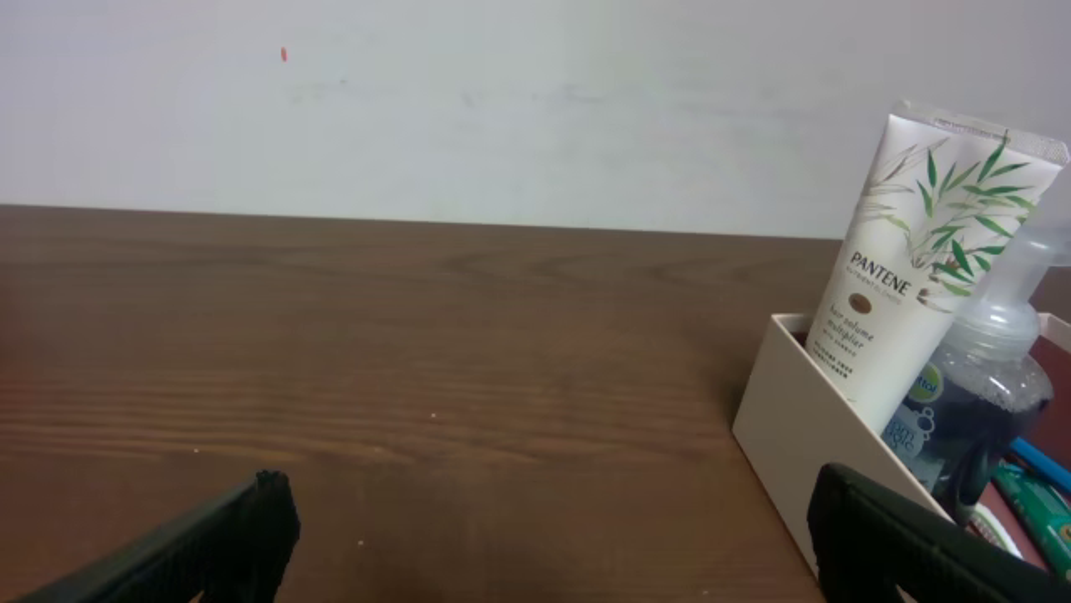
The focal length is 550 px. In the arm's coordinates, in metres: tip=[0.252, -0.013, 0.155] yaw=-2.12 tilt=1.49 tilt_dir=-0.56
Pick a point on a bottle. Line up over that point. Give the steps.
Bottle: pixel (976, 401)
Spot straight below the gripper: below the image
Gap right in the image ~ 0.220 m
Gap up in the image ~ 0.136 m
Image right, in the arm's axes = (cos(yaw), sin(yaw)) = (cos(-2.12), sin(-2.12)) = (-0.522, -0.853)
Image up, in the arm's axes = (-sin(yaw), cos(yaw)) = (0.853, -0.522)
Move = gap right * image right + gap up * image up = 0.220 * (-0.522, -0.853) + 0.136 * (0.853, -0.522) = (0.001, -0.259) m
New position = tip + move = (0.252, -0.013) + (0.001, -0.259) = (0.253, -0.272) m
Length of the move = sqrt(0.001**2 + (-0.259)**2) = 0.259 m
Lined up before the move (within 0.02 m)? 0.259 >= 0.02, so no
